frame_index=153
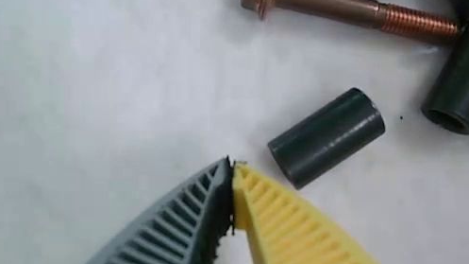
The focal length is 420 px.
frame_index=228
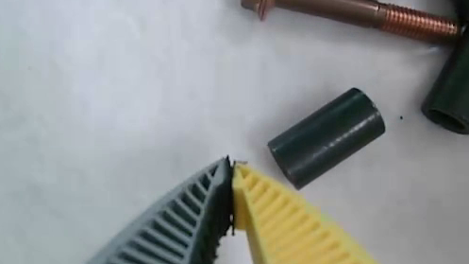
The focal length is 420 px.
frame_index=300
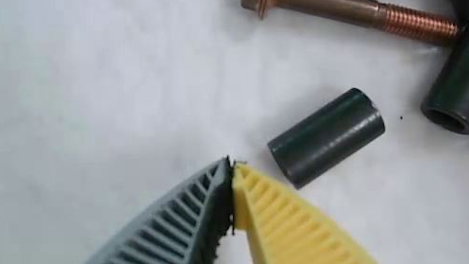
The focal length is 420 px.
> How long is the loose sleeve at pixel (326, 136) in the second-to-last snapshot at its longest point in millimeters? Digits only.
36
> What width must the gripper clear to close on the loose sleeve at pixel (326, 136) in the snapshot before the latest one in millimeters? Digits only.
18
